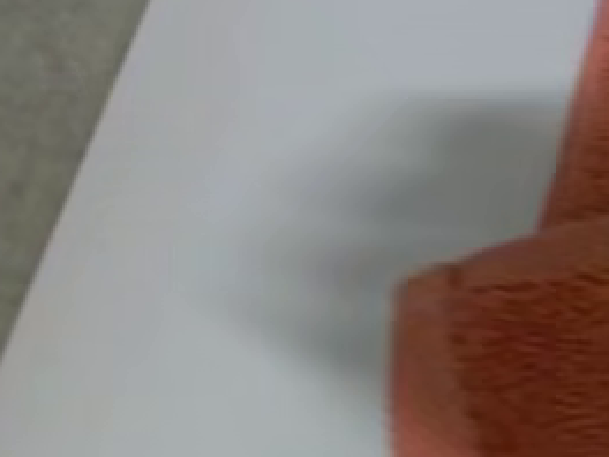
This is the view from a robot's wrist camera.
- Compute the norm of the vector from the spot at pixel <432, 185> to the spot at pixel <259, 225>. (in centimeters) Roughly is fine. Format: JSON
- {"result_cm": 9}
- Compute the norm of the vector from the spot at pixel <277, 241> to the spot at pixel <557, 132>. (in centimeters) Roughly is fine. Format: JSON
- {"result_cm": 12}
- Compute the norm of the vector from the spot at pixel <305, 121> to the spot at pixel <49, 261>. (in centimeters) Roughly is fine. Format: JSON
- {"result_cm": 24}
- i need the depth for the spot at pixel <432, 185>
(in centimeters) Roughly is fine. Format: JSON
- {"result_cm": 26}
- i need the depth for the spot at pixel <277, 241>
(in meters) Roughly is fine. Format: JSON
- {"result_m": 0.32}
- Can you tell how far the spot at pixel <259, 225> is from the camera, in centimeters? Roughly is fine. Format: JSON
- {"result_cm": 33}
